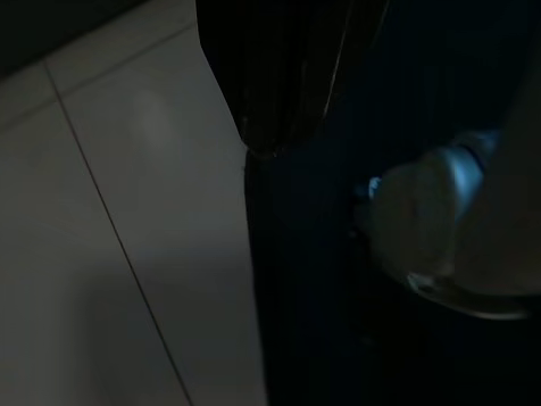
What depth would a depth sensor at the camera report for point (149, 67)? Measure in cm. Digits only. 77.9
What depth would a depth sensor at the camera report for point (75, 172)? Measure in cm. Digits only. 73.6
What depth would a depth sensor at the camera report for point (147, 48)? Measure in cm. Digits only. 78.9
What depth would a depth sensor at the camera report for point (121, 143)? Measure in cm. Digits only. 74.4
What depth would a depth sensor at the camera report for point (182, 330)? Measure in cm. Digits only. 65.1
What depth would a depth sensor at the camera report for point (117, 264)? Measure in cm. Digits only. 68.7
